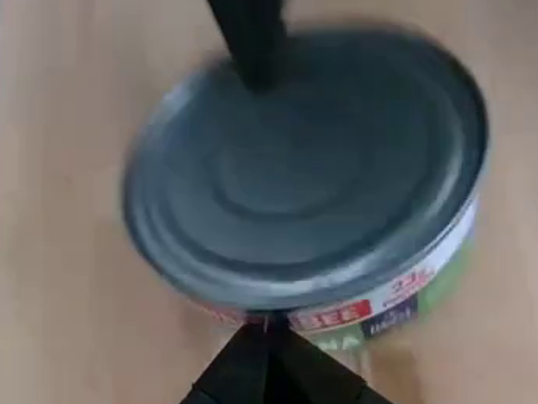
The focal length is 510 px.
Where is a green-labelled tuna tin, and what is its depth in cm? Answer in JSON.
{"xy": [300, 186], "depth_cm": 11.5}
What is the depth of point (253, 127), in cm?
12.5
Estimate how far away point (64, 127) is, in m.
0.20
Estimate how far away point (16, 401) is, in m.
0.17
